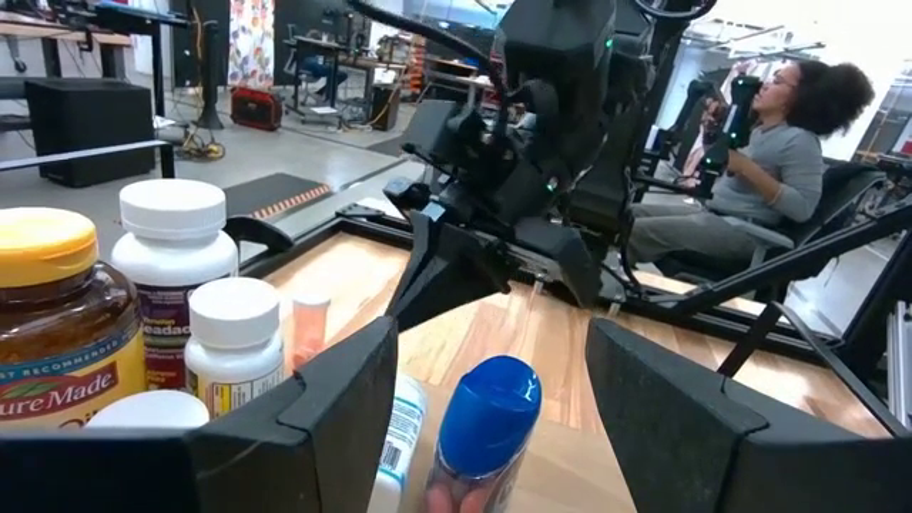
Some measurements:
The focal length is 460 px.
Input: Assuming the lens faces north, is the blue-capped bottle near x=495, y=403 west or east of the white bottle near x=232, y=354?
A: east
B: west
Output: A
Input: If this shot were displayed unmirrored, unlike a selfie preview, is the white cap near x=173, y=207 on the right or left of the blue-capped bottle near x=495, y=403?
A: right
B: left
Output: B
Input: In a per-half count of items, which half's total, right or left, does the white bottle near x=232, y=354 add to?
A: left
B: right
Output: A
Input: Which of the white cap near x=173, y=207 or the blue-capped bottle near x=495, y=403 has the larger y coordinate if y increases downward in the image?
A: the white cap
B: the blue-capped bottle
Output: B
